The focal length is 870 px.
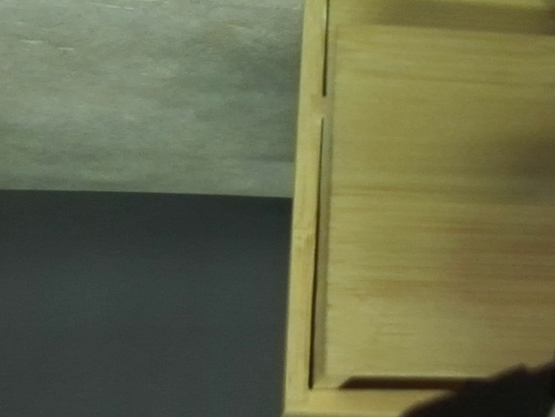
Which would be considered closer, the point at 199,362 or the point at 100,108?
the point at 100,108

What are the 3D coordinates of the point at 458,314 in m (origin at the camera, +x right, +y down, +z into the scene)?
(0.035, 0.020, 0.167)

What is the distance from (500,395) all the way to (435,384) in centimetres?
6.3

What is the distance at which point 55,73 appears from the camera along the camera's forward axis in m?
0.456

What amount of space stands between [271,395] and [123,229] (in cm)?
16.4

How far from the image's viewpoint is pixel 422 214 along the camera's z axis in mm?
172

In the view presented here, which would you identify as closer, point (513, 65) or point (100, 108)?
point (513, 65)

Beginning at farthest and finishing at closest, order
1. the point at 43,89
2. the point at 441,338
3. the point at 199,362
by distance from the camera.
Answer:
the point at 199,362, the point at 43,89, the point at 441,338

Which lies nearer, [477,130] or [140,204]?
[477,130]

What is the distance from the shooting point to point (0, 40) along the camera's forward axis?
41.9 centimetres

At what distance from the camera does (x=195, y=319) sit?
2.206ft

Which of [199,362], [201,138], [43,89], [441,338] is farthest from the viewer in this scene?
[199,362]

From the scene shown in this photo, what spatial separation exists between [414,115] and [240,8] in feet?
0.678

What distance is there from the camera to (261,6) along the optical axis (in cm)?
36.5

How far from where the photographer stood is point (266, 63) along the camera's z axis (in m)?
0.424

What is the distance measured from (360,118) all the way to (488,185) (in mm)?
29

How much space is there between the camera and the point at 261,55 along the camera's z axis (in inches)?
16.32

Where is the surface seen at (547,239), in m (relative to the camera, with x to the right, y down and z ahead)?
(0.053, 0.006, 0.170)

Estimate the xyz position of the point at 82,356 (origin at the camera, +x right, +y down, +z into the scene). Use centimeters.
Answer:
(-13.6, 10.4, 67.4)

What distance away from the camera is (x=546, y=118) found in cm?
17.7

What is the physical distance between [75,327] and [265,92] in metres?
0.293

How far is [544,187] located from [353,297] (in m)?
0.045

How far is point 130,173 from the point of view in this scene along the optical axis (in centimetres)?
62.3
